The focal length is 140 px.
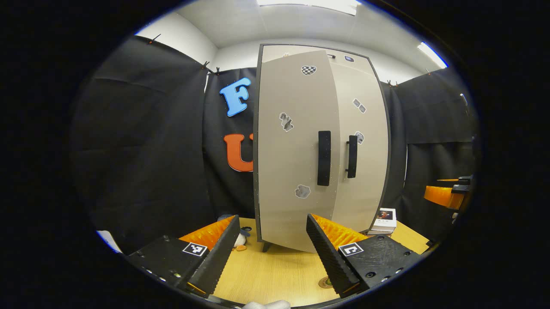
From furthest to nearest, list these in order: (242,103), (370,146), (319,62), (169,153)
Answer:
(242,103) > (169,153) > (370,146) > (319,62)

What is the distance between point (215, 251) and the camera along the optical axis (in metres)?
0.068

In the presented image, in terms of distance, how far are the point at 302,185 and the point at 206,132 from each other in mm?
881

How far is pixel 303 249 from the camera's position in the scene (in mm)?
374

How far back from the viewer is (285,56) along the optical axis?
35.9 cm

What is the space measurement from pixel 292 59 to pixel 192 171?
0.906 metres

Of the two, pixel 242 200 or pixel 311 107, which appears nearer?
pixel 311 107

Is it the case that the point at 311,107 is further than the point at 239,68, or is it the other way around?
the point at 239,68

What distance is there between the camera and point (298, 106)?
0.353m

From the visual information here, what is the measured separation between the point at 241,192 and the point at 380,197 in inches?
36.01

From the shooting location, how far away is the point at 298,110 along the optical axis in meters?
0.355

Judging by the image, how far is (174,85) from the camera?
1.903ft

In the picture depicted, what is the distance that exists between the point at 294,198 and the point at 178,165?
28.62 inches

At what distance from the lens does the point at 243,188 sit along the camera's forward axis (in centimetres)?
100.4

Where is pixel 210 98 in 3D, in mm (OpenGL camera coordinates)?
(-513, 525, -929)

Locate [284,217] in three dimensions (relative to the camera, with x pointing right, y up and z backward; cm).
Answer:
(3.4, -23.1, -41.1)

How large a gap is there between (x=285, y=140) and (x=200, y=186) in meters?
0.795

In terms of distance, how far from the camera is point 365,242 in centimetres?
6.2

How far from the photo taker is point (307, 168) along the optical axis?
359 millimetres

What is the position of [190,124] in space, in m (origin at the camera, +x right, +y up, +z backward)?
(-0.566, 0.242, -0.789)

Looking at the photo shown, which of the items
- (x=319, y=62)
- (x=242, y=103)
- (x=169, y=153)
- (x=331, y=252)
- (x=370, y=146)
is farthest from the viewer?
(x=242, y=103)

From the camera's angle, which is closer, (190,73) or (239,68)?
(190,73)

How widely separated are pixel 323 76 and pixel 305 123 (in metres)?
0.167
